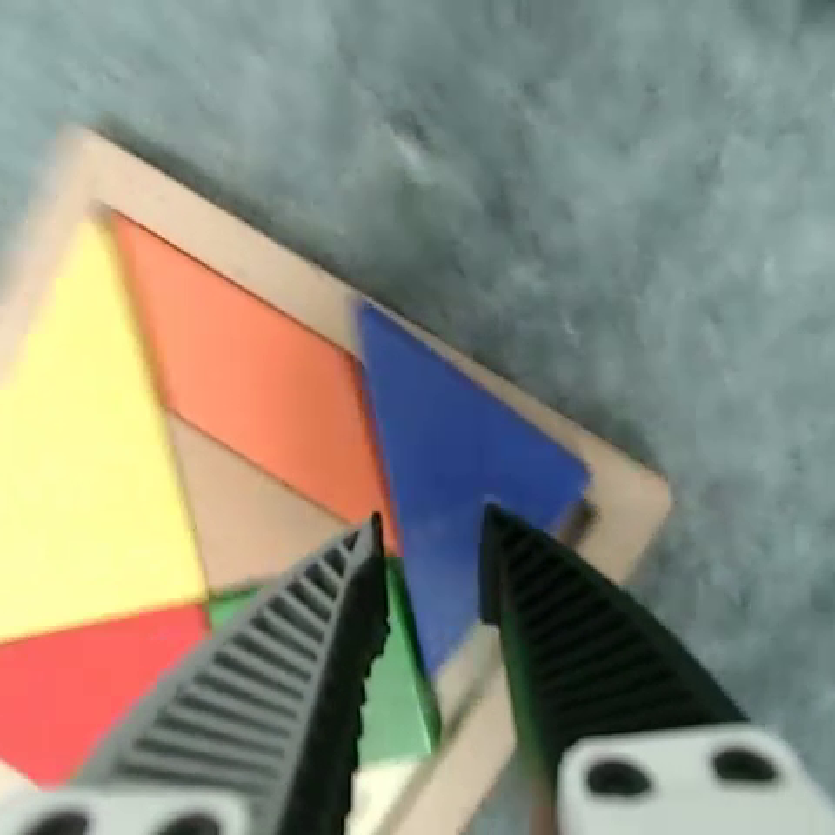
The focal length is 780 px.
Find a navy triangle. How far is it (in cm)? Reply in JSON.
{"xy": [460, 451], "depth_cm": 13.4}
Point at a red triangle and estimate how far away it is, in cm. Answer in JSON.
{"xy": [39, 700], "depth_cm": 14.9}
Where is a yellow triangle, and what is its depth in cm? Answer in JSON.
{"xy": [65, 531], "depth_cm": 14.5}
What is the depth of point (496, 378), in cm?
13.9
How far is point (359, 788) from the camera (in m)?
0.150
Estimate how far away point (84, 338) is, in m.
0.141
